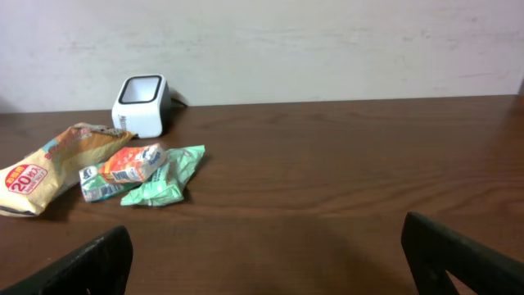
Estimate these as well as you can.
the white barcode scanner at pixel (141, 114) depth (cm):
47
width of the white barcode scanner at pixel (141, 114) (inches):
4
